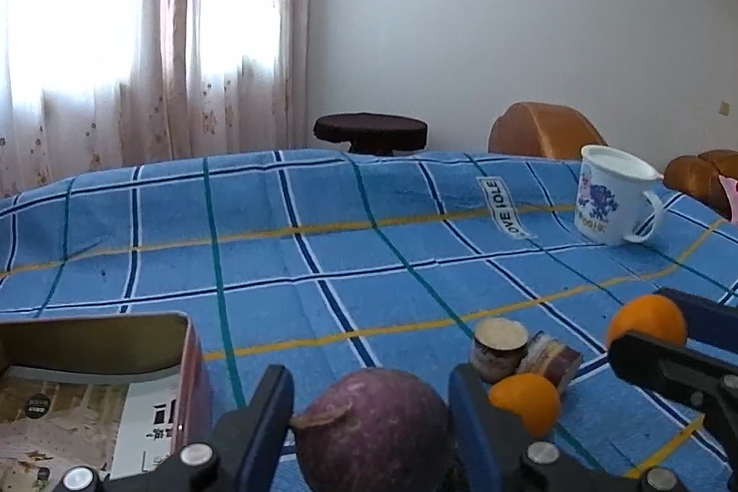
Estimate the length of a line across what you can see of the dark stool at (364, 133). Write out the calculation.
True span: about 59.2 cm
Opposite edges: (312, 129), (427, 138)
Span in pixels = sqrt((427 - 312)^2 + (138 - 129)^2) = 115 px
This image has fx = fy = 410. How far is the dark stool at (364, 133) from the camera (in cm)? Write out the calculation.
Depth = focal length * true span / span in pixels = 410 * 59.2 / 115 = 211.1 cm
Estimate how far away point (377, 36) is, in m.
2.24
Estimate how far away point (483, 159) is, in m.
0.48
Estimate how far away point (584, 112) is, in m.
2.17
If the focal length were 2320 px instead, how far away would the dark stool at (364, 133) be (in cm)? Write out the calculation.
Depth = focal length * true span / span in pixels = 2320 * 59.2 / 115 = 1194.3 cm
